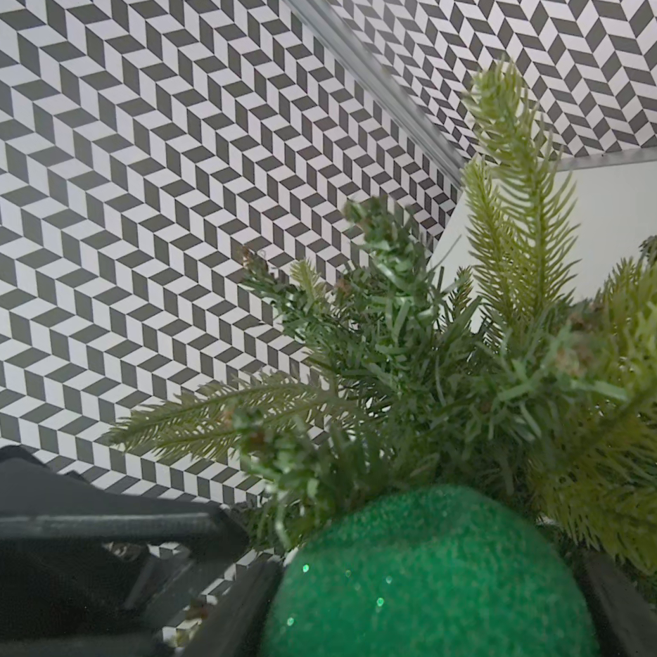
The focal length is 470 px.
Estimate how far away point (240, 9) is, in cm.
61.9
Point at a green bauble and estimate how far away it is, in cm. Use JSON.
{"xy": [428, 620], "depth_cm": 6.5}
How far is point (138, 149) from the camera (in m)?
0.58
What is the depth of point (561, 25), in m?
0.49
